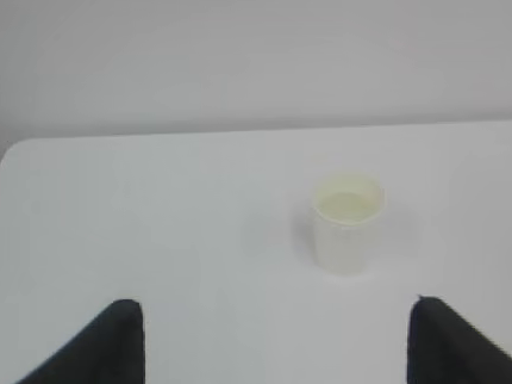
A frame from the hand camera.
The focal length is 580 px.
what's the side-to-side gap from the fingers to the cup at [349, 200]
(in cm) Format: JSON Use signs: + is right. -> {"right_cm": 7.3}
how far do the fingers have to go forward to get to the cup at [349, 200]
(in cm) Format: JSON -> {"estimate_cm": 39.9}
